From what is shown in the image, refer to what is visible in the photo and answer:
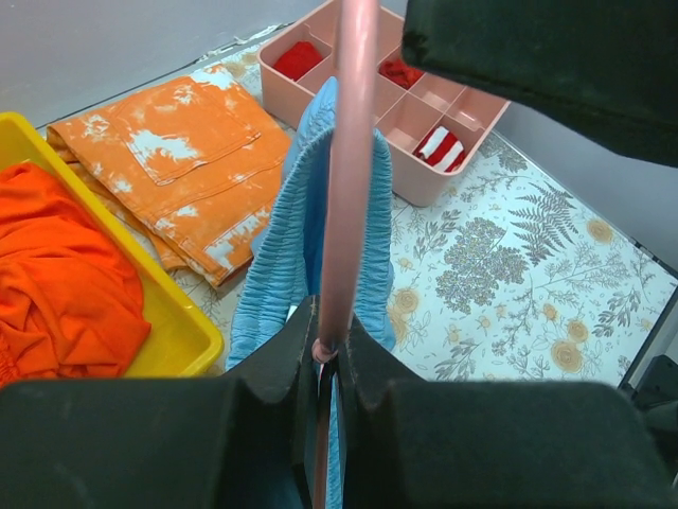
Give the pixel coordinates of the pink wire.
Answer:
(344,159)

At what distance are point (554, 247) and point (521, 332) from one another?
14.8 cm

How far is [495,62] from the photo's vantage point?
6.4 centimetres

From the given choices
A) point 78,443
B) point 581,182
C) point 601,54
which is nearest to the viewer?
point 78,443

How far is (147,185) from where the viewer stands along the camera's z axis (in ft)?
1.51

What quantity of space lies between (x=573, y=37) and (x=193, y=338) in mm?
407

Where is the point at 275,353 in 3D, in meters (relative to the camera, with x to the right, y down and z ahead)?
(-0.012, 0.021, 0.094)

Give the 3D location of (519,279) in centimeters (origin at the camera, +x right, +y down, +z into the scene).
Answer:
(24.5, 2.7, 53.5)

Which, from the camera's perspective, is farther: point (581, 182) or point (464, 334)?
point (581, 182)

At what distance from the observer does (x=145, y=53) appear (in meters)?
0.59

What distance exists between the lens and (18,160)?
48.1 cm

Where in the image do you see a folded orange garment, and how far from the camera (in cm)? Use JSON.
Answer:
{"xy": [202, 148], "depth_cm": 50.8}

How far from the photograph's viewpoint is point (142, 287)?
1.441 feet

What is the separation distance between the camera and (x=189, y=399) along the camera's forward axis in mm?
34

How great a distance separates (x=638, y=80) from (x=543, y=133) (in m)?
0.66

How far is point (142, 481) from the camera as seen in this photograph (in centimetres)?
2.9

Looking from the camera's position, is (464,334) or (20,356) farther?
(464,334)

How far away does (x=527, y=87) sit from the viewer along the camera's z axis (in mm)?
66

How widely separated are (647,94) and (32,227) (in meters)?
0.50
